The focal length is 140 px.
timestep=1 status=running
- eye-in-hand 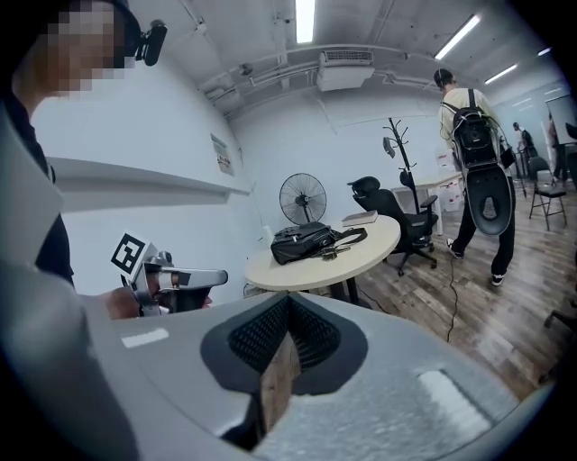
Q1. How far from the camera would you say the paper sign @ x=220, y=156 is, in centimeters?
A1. I'd say 149.5 centimetres.

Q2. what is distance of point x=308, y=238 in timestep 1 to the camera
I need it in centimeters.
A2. Roughly 60.5 centimetres.

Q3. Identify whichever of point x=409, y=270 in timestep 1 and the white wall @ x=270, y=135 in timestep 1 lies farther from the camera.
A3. The white wall @ x=270, y=135 in timestep 1 is the farther one.

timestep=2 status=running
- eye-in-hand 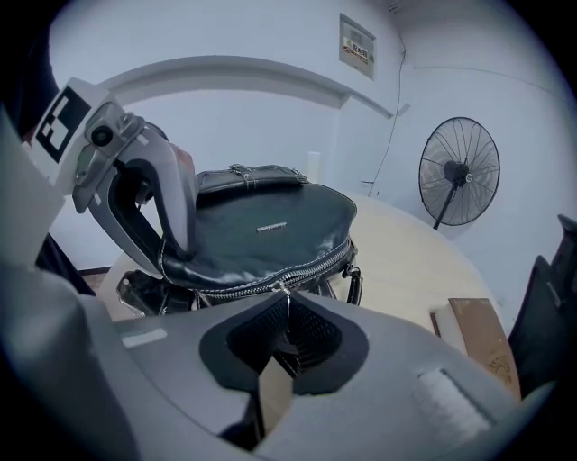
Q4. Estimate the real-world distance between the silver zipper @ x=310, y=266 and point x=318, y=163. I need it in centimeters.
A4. 47.0 centimetres

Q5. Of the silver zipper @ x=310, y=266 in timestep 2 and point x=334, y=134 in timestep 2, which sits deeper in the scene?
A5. Point x=334, y=134 in timestep 2, I'd say.

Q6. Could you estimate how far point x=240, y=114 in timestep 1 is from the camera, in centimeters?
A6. 204.7 centimetres, roughly.

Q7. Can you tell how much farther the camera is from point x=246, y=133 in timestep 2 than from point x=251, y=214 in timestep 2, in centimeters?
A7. Point x=246, y=133 in timestep 2 sits 60.7 centimetres further back.

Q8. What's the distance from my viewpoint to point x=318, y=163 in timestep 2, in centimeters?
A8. Point x=318, y=163 in timestep 2 sits about 49.3 centimetres away.

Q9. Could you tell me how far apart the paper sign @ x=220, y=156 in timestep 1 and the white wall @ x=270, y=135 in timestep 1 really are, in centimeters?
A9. Approximately 105.9 centimetres.

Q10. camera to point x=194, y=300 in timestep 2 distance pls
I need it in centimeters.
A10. 14.0 centimetres from the camera.

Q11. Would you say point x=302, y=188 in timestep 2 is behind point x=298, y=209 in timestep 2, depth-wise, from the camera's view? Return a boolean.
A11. True

